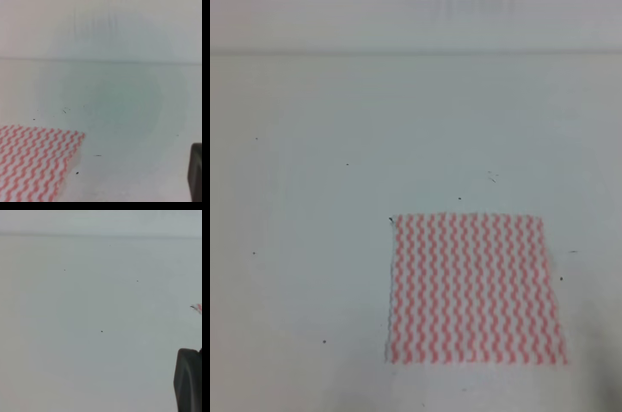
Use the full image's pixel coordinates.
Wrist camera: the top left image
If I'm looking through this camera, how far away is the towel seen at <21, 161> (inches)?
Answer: 14.3 in
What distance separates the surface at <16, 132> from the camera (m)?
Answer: 0.426 m
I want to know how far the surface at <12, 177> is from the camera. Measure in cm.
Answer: 33.7 cm
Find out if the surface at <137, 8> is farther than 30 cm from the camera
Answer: yes
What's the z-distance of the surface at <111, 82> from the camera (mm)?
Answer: 607 mm
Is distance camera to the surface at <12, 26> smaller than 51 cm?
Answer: no
